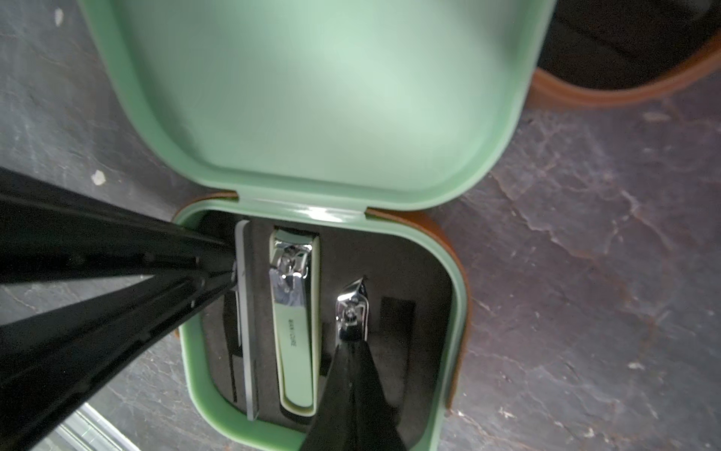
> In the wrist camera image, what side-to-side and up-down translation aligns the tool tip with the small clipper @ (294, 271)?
Jog 0.9in to the left and 1.2in up.
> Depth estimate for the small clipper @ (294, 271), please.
That's 3.6in.
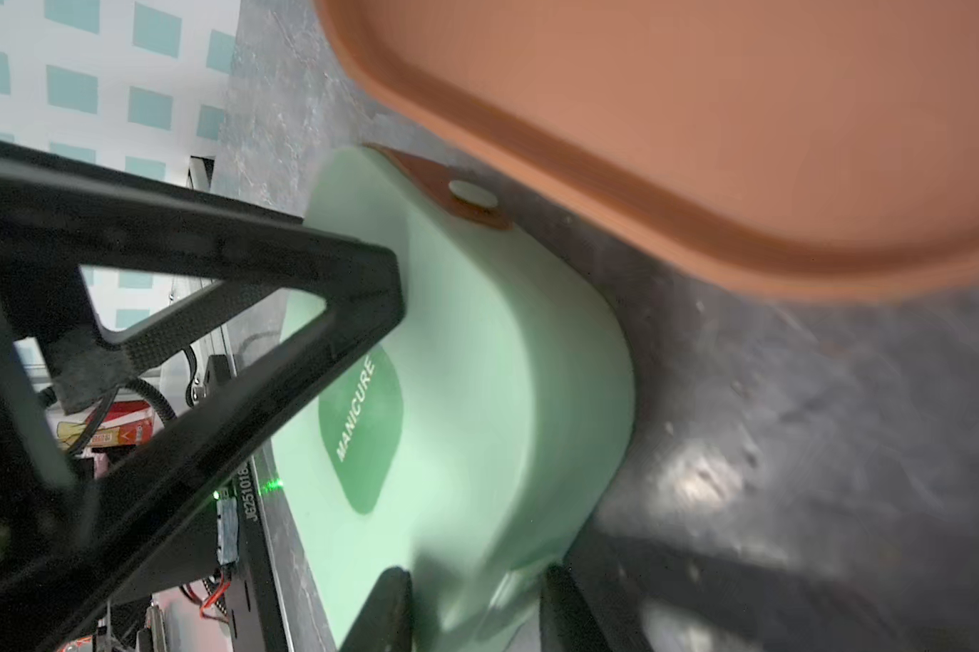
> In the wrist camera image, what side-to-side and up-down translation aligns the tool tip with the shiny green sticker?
Jog 1.2in to the left and 0.8in up.
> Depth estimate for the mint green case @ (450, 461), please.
That's 3.6in.
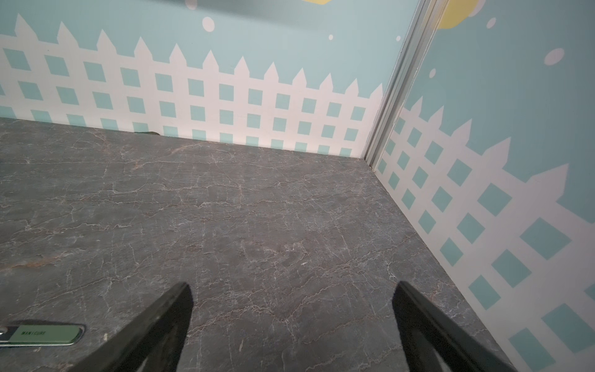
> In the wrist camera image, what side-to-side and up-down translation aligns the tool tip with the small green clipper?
Jog 7.5in to the left and 3.3in down.
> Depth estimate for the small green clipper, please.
That's 6.3in.
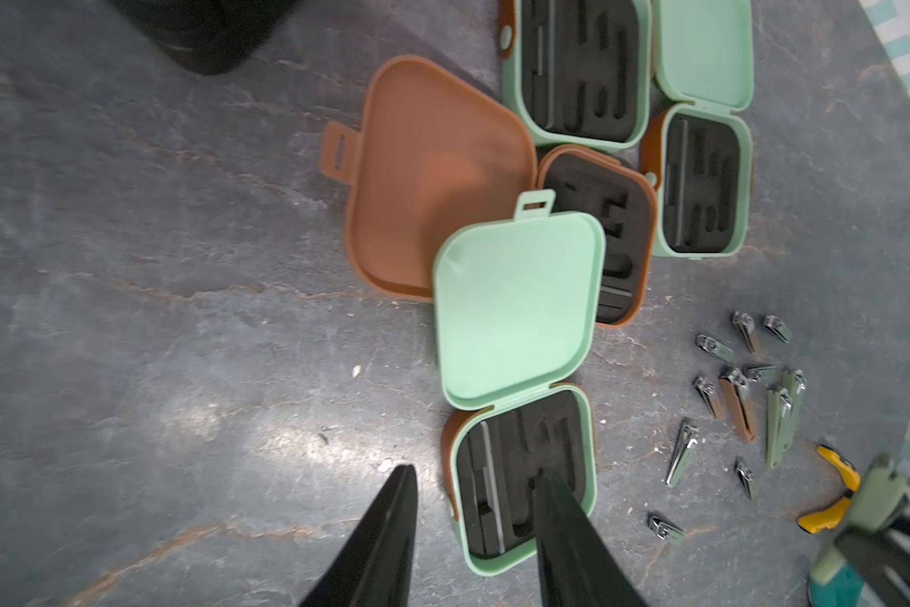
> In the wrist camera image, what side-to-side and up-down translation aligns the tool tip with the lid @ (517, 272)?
Jog 1.0in to the right and 0.5in up.
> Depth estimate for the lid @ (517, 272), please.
That's 7.4in.
